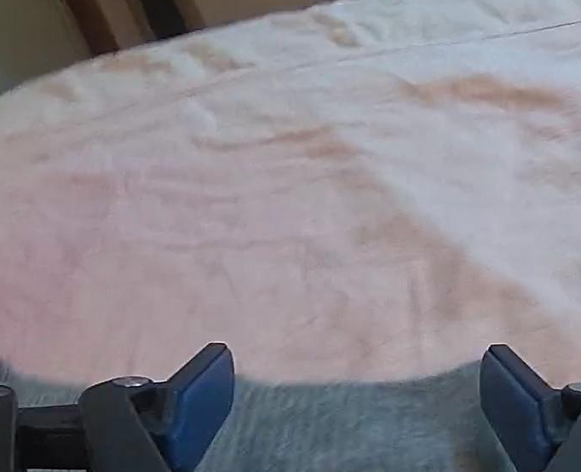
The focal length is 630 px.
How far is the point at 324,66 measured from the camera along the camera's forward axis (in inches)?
17.46

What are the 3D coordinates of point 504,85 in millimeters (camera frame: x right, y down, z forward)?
(118, -84, 333)

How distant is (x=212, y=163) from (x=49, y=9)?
1268 millimetres

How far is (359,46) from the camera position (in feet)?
1.510

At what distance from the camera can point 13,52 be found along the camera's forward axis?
4.239 ft

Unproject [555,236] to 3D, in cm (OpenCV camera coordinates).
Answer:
(10.4, 0.1, 23.5)

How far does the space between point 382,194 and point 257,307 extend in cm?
8.2

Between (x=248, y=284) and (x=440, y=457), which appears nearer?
(x=440, y=457)

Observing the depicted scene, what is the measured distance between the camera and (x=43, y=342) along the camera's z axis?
31.5cm

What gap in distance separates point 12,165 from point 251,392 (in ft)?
1.354

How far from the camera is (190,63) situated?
1.869ft

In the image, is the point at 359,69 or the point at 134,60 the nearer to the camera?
the point at 359,69

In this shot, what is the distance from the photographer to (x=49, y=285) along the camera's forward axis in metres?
0.358

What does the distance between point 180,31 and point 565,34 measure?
1.009 metres

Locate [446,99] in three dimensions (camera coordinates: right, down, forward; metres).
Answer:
(0.088, -0.078, 0.348)

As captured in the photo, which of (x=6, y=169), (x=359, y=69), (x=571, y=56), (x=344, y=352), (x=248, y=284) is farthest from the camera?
(x=6, y=169)

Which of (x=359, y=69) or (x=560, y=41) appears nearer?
(x=560, y=41)

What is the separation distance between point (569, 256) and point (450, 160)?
9.5 cm

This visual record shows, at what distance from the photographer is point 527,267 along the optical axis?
0.229 m

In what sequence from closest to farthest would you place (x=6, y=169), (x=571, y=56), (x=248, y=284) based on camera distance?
1. (x=248, y=284)
2. (x=571, y=56)
3. (x=6, y=169)

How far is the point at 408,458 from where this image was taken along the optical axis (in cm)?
18.4

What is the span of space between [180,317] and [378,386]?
0.112m

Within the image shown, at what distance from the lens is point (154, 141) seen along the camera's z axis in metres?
0.457
